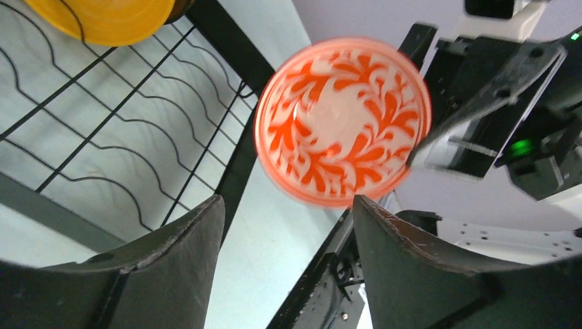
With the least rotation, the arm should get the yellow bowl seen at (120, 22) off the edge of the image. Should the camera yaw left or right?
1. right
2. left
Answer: 1.
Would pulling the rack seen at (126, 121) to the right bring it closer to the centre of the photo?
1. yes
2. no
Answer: 1.
